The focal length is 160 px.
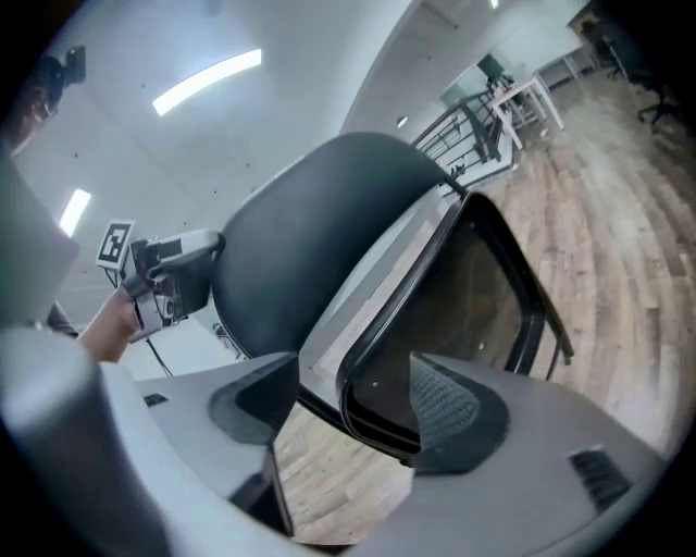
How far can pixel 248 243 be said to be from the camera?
0.212 metres

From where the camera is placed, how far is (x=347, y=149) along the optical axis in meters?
0.248

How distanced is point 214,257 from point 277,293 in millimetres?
109

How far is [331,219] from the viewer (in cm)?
23.4

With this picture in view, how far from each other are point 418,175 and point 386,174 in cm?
6.6

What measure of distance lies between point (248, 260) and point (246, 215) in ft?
0.221

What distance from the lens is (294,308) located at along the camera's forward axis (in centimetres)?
22.2

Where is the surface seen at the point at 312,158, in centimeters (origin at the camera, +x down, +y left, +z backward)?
(-19.4, 5.9, -23.8)

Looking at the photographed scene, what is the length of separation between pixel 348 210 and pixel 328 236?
0.168 feet

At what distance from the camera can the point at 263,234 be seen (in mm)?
211

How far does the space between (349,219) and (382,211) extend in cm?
5.6

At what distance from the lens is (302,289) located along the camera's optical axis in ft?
0.739

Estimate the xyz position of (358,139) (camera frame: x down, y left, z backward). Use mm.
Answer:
(-248, -18, -253)

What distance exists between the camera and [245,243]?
0.211 m

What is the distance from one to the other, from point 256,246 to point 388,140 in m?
0.305

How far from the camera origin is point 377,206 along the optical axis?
24.9cm

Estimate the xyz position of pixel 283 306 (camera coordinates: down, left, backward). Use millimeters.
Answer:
(45, 91, -219)

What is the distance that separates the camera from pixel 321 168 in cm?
23.9
